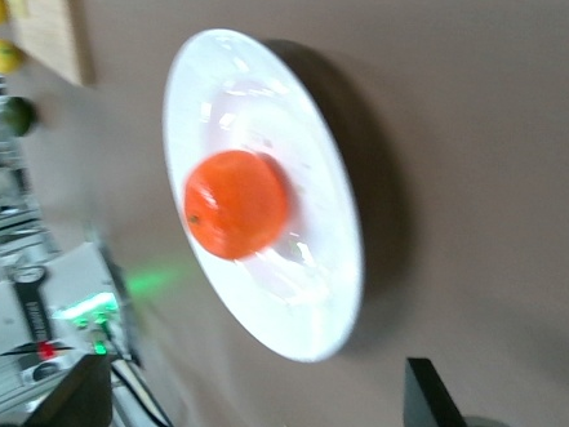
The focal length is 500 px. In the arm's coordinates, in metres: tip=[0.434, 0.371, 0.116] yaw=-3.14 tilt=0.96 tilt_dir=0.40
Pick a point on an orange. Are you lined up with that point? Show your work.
Orange: at (235, 207)
Spot straight below the gripper: (476, 247)
Offset right in the image ≈ -0.133 m
Offset up in the image ≈ -0.018 m (measured parallel to the ground, though from here the point appears above the landing spot)
Image right, in the arm's axes = (cos(yaw), sin(yaw)) = (cos(-3.14), sin(-3.14)) = (-1.000, -0.002)
Image up, in the arm's axes = (-sin(yaw), cos(yaw)) = (0.002, -1.000)
Move = offset right · image right + offset up · image up = -0.133 · (-1.000, -0.002) + (-0.018) · (0.002, -1.000) = (0.133, 0.018) m
Goal = tip + move = (0.434, 0.371) + (0.133, 0.018) = (0.567, 0.389) m
Length of the move = √(0.133² + 0.018²) = 0.134 m
Lined up (within 0.02 m)? 0.134 ≥ 0.02, so no
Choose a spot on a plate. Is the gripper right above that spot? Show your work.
Plate: at (232, 94)
Spot straight below the gripper: (476, 247)
Offset right in the image ≈ -0.181 m
Offset up in the image ≈ 0.037 m
Image right, in the arm's axes = (cos(yaw), sin(yaw)) = (cos(-3.14), sin(-3.14)) = (-1.000, -0.002)
Image up, in the arm's axes = (-sin(yaw), cos(yaw)) = (0.002, -1.000)
Move = offset right · image right + offset up · image up = -0.181 · (-1.000, -0.002) + 0.037 · (0.002, -1.000) = (0.181, -0.037) m
Goal = tip + move = (0.434, 0.371) + (0.181, -0.037) = (0.615, 0.334) m
Length of the move = √(0.181² + (-0.037)²) = 0.185 m
Lined up (within 0.02 m)? 0.185 ≥ 0.02, so no
